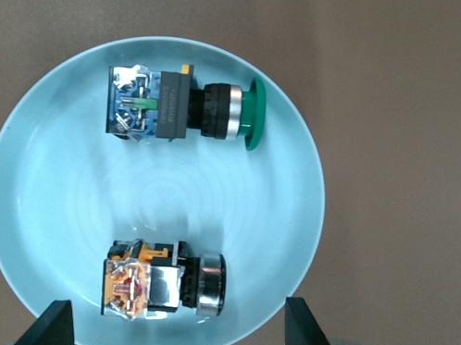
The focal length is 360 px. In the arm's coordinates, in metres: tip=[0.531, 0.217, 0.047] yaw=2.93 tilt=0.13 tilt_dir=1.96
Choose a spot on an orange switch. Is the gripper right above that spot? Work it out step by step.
Orange switch: pixel (162, 279)
Where the gripper would land: (180, 275)
Offset right in the image ≈ -0.009 m
Offset up in the image ≈ -0.002 m
Image right, in the arm's axes = (cos(yaw), sin(yaw)) = (cos(2.93), sin(2.93)) = (-0.978, 0.210)
Image up, in the arm's axes = (-sin(yaw), cos(yaw)) = (-0.210, -0.978)
Move = offset right × image right + offset up × image up = -0.009 × (-0.978, 0.210) + (-0.002) × (-0.210, -0.978) = (0.009, 0.000) m
Goal = tip + move = (0.531, 0.217) + (0.009, 0.000) = (0.540, 0.217) m
Distance to move = √(0.009² + 0.000²) = 0.009 m
Lined up (within 0.02 m)? 0.009 < 0.02, so yes
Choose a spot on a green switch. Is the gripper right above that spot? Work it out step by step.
Green switch: pixel (182, 107)
Where the gripper would land: (180, 275)
Offset right in the image ≈ 0.005 m
Offset up in the image ≈ 0.089 m
Image right, in the arm's axes = (cos(yaw), sin(yaw)) = (cos(2.93), sin(2.93)) = (-0.978, 0.210)
Image up, in the arm's axes = (-sin(yaw), cos(yaw)) = (-0.210, -0.978)
Move = offset right × image right + offset up × image up = 0.005 × (-0.978, 0.210) + 0.089 × (-0.210, -0.978) = (-0.024, -0.086) m
Goal = tip + move = (0.531, 0.217) + (-0.024, -0.086) = (0.507, 0.131) m
Distance to move = √((-0.024)² + (-0.086)²) = 0.089 m
Lined up (within 0.02 m)? 0.089 ≥ 0.02, so no
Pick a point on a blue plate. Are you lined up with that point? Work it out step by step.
Blue plate: pixel (34, 250)
Where the gripper would land: (180, 275)
Offset right in the image ≈ -0.084 m
Offset up in the image ≈ 0.009 m
Image right, in the arm's axes = (cos(yaw), sin(yaw)) = (cos(2.93), sin(2.93)) = (-0.978, 0.210)
Image up, in the arm's axes = (-sin(yaw), cos(yaw)) = (-0.210, -0.978)
Move = offset right × image right + offset up × image up = -0.084 × (-0.978, 0.210) + 0.009 × (-0.210, -0.978) = (0.080, -0.026) m
Goal = tip + move = (0.531, 0.217) + (0.080, -0.026) = (0.611, 0.191) m
Distance to move = √(0.080² + (-0.026)²) = 0.084 m
Lined up (within 0.02 m)? 0.084 ≥ 0.02, so no
